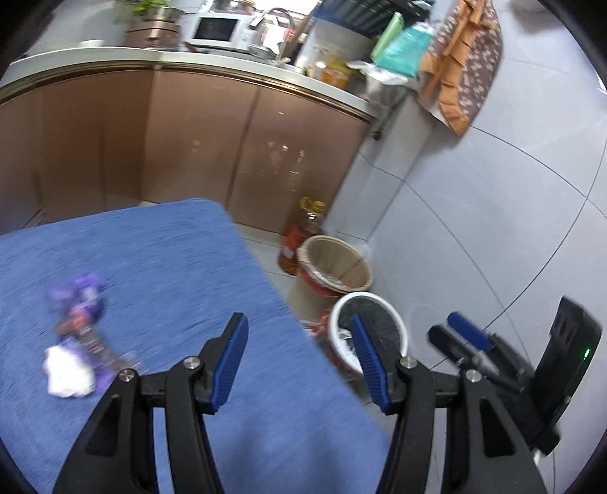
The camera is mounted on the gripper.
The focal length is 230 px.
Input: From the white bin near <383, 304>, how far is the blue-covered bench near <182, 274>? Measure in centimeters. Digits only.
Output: 55.7
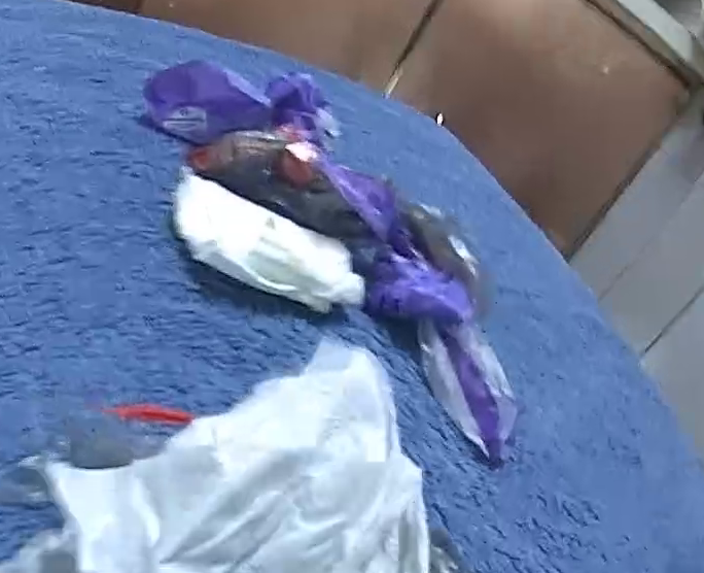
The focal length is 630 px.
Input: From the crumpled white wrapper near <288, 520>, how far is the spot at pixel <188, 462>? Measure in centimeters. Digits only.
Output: 2.4
